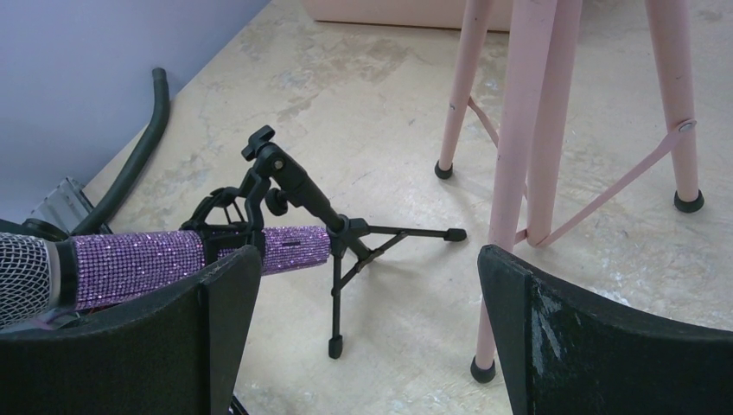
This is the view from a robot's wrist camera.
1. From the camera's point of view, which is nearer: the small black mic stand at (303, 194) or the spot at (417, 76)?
the small black mic stand at (303, 194)
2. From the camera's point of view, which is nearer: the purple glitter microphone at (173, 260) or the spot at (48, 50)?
the purple glitter microphone at (173, 260)
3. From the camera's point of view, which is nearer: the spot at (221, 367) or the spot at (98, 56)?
the spot at (221, 367)
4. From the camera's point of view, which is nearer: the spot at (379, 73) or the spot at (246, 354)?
the spot at (246, 354)
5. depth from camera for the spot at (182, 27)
about 703 mm
